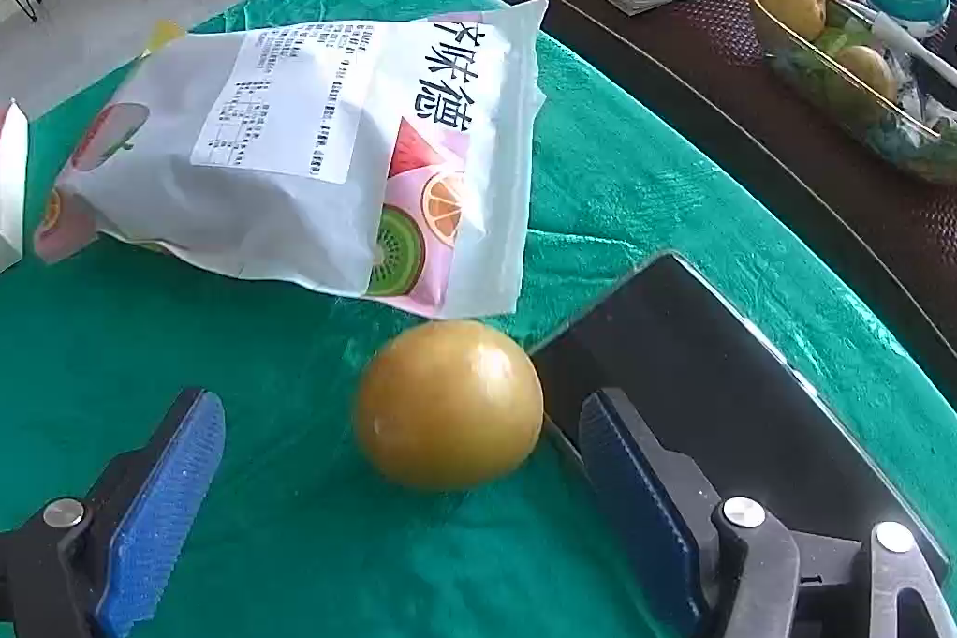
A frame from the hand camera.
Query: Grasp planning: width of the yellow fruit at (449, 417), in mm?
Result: 49 mm
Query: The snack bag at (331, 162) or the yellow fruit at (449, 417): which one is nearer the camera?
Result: the yellow fruit
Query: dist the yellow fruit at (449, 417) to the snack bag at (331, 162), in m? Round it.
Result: 0.10 m
